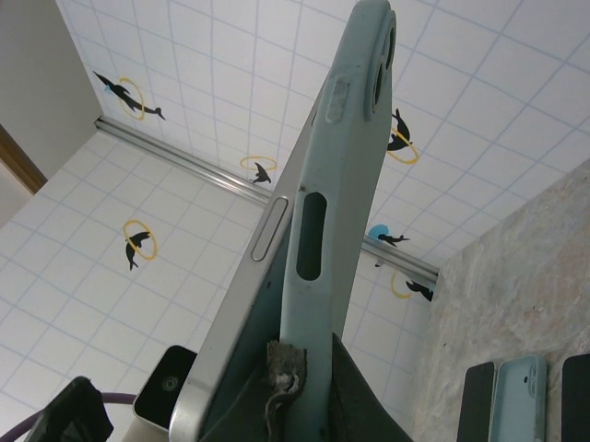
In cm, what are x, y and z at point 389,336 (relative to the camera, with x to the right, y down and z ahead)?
(20.7, 26.3, 82.1)

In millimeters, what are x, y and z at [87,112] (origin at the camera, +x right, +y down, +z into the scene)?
(-1240, -638, 2096)

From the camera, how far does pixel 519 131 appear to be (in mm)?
510

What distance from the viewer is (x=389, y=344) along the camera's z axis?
0.81 metres

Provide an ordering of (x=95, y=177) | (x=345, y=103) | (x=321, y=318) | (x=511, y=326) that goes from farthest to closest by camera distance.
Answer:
(x=95, y=177) > (x=511, y=326) > (x=345, y=103) > (x=321, y=318)

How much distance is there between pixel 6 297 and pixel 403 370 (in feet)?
2.79

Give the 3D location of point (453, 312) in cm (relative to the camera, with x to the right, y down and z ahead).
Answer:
(28.7, 16.9, 66.6)

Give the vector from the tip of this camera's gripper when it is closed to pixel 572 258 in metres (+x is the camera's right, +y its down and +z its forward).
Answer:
(0.324, 0.009, 0.331)

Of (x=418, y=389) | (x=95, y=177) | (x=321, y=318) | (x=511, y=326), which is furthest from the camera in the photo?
(x=95, y=177)

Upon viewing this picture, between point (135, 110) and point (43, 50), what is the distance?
1.33 meters

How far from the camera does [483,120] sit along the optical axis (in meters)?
0.52

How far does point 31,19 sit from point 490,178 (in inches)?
79.92

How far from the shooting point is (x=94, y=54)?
30.02 inches

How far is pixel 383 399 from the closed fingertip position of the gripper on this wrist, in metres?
0.77

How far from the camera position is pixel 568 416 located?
32.3 centimetres

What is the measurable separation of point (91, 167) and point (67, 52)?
53.18 inches

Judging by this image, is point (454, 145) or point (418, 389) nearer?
point (454, 145)

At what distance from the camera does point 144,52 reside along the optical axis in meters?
0.69

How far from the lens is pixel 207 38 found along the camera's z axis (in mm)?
606

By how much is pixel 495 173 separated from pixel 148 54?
670 millimetres

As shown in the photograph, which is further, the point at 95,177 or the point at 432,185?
the point at 95,177

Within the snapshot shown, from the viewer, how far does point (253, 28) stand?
55.5cm

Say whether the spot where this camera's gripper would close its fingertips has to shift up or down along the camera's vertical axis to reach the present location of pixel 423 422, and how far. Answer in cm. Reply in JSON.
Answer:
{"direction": "down", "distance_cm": 29.6}

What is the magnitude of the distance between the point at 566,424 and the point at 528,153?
368 mm

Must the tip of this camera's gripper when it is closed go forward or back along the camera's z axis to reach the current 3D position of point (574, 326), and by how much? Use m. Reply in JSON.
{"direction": "forward", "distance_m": 0.280}

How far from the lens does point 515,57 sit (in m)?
0.44

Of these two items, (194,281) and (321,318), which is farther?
(194,281)
